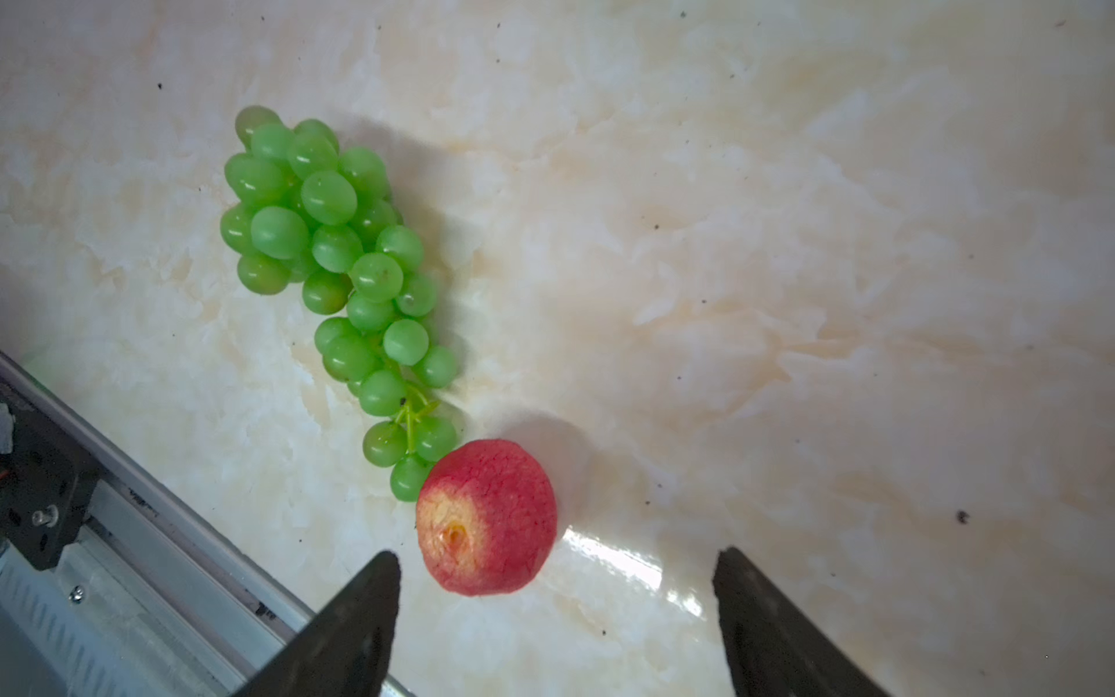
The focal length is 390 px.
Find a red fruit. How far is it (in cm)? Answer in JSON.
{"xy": [485, 499], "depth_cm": 13.0}
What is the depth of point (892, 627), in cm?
13.3
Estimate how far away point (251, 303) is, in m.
0.226
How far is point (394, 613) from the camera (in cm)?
9.1
